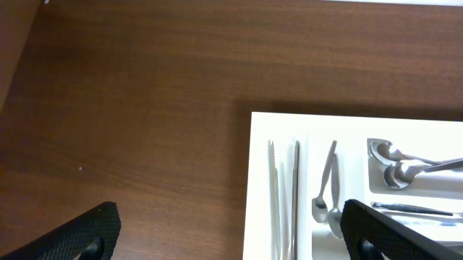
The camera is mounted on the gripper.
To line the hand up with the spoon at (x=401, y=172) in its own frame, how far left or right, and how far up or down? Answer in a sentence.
You'd move 0.271 m right and 0.153 m down.
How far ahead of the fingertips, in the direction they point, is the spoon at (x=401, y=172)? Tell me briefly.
Something like 0.235 m.
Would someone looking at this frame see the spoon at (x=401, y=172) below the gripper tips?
No.
